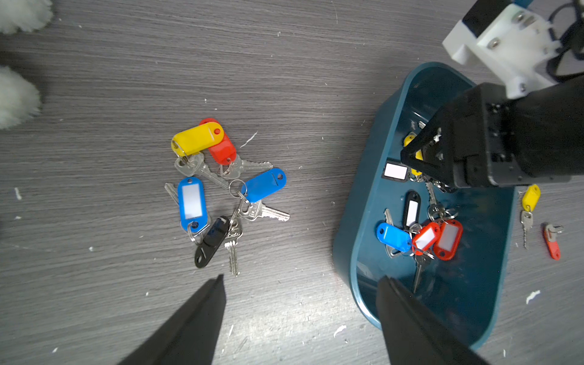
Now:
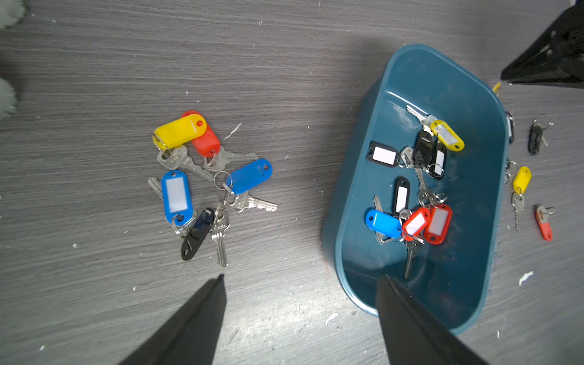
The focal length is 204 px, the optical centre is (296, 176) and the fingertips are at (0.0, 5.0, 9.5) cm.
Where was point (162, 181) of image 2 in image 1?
[179, 187]
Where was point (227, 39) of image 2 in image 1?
[246, 49]
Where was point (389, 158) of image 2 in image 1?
[400, 173]
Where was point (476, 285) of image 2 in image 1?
[485, 302]
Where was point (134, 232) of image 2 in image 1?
[149, 237]
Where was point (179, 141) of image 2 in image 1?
[196, 148]
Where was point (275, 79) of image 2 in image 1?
[291, 89]
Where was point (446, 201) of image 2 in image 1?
[457, 217]
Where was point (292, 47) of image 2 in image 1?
[308, 59]
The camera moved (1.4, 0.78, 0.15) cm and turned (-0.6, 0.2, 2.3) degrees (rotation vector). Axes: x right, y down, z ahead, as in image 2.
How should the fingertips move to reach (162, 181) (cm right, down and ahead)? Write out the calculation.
Same point in image 1: (179, 187)
Lens distortion: small
With the camera's turn undone = (179, 187) rotated by (0.6, -0.2, -2.3) degrees = (179, 190)
Disparity in x = 179 - 162 = 17 px
Pixels from centre = 179 - 296 = -117 px
Depth = (focal length * move right - pixels from centre * move ahead) / disparity = (204 * 1.4 - (-117) * 0.15) / 17 = (285.6 - (-17.55)) / 17 = 303.15 / 17 = 17.8 cm
Right of the camera = (x - centre x) * depth / focal length = (162 - 296) * 17.8 / 204 = -11.7 cm
Down from the camera = (y - centre y) * depth / focal length = (181 - 176) * 17.8 / 204 = 0.4 cm
From the fingertips = (right, down, depth) - fingertips = (-11.7, 0.4, 17.8) - (0.0, 5.0, 9.5) = (-11.7, -4.6, 8.3) cm
Is that point where the fingertips would close? no
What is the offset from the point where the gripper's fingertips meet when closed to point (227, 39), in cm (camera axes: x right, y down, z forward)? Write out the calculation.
Same point in image 1: (246, 49)
Lens distortion: small
With the camera's turn undone = (246, 49) rotated by (0.6, -0.2, -2.3) degrees = (240, 48)
Disparity in x = 240 - 227 = 13 px
Pixels from centre = 240 - 296 = -56 px
Depth = (focal length * move right - pixels from centre * move ahead) / disparity = (204 * 1.4 - (-56) * 0.15) / 13 = (285.6 - (-8.4)) / 13 = 294 / 13 = 22.6 cm
Right of the camera ~ -7.6 cm
Down from the camera ~ -14.2 cm
From the fingertips = (right, down, depth) - fingertips = (-7.6, -14.2, 22.6) - (0.0, 5.0, 9.5) = (-7.6, -19.2, 13.1) cm
Is that point where the fingertips would close? no
